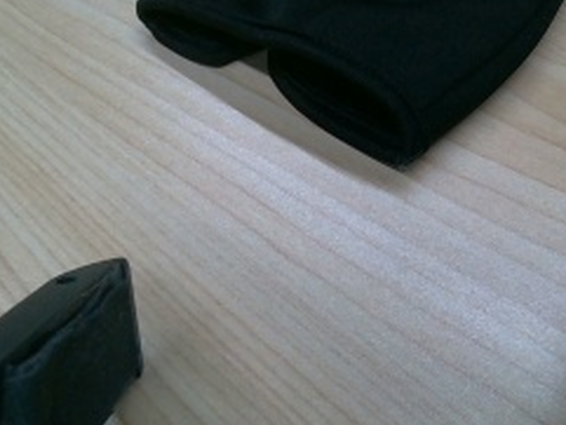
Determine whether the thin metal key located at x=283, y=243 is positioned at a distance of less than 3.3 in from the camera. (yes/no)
I don't see a thin metal key.

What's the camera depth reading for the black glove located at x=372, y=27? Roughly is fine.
4 in

